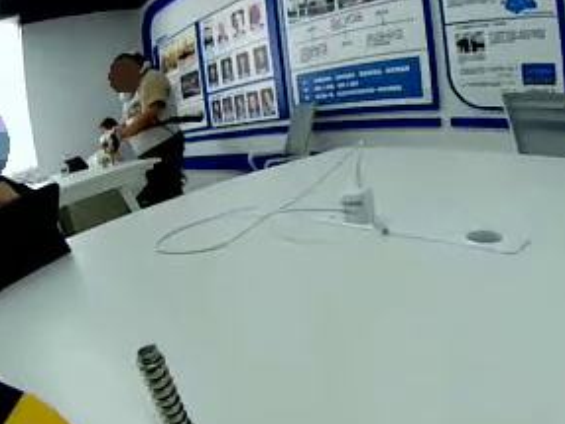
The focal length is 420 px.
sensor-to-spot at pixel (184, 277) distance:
45 centimetres.
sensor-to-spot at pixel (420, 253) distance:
40 centimetres.
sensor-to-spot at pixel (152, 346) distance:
20 centimetres.
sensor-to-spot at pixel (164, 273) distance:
47 centimetres.
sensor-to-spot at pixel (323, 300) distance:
34 centimetres.
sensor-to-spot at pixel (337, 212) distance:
59 centimetres.
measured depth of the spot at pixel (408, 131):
240 centimetres.
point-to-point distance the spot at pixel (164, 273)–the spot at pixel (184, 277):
4 centimetres.
